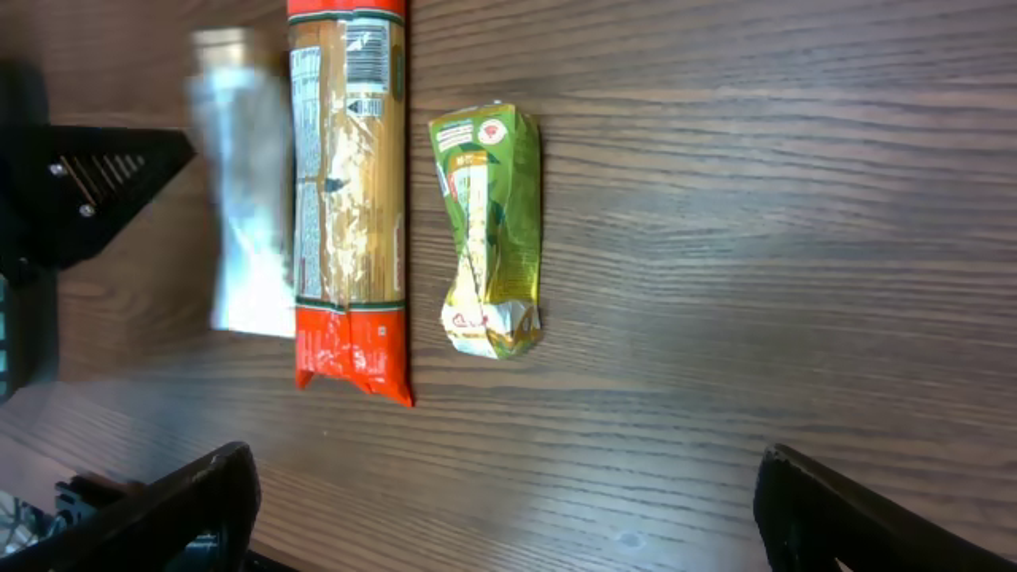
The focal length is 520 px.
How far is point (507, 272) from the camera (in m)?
0.29
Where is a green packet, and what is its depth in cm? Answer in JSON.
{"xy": [485, 137], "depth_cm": 27.4}
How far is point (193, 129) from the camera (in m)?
0.42
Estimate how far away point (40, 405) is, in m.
0.55
